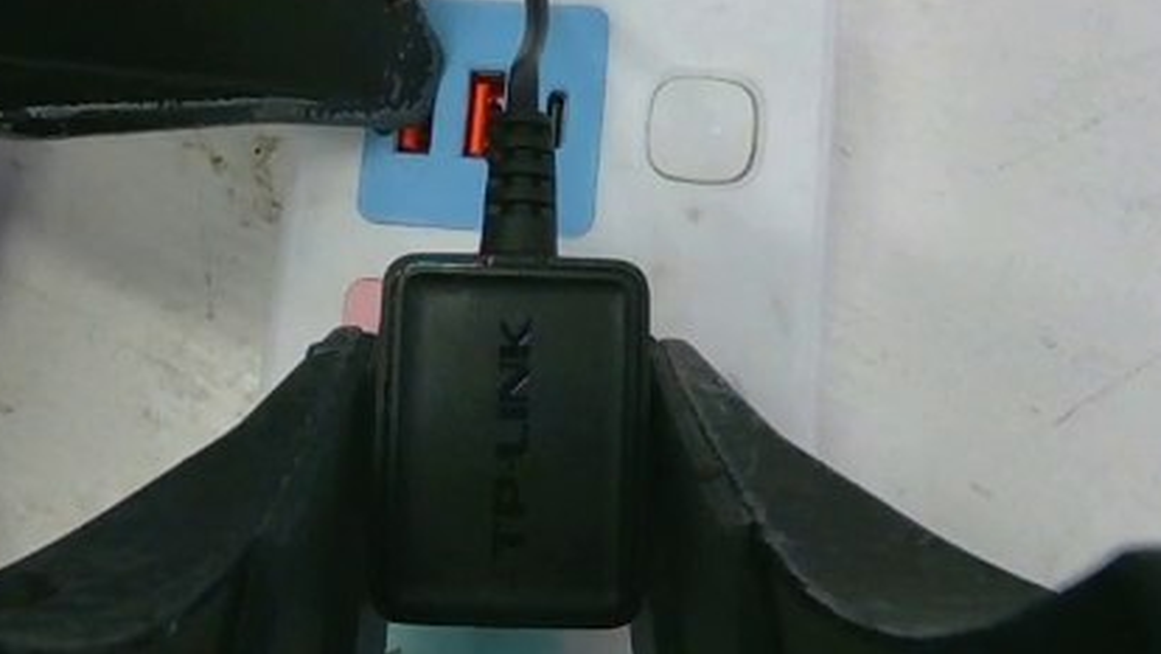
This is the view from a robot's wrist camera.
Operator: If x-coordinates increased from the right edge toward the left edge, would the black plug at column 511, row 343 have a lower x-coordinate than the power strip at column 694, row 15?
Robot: No.
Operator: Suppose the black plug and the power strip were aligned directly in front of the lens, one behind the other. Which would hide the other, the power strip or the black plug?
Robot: The black plug.
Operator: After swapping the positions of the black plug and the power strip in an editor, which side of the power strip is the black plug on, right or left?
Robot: Right.
